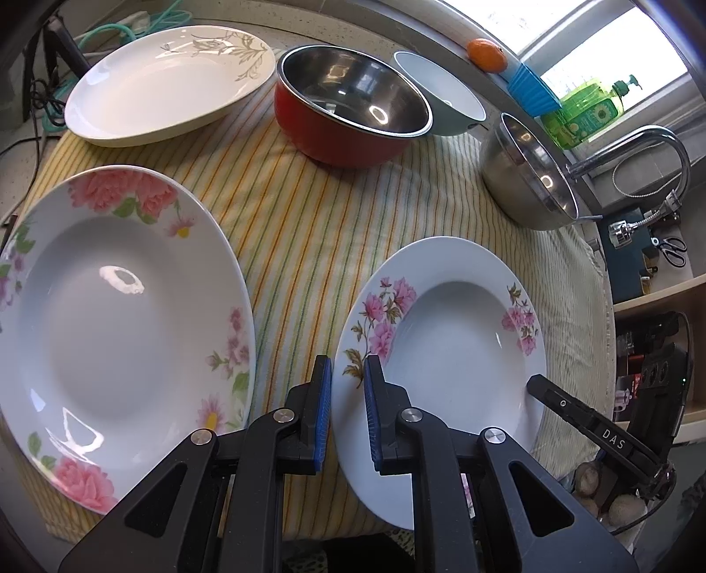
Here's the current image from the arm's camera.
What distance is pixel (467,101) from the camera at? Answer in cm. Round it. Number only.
22
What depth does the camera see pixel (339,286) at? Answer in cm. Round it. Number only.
16
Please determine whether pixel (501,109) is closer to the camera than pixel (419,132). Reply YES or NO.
NO
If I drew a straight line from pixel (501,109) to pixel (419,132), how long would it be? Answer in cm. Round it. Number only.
39
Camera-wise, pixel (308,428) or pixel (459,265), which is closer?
pixel (308,428)
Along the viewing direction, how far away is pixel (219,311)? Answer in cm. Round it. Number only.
11
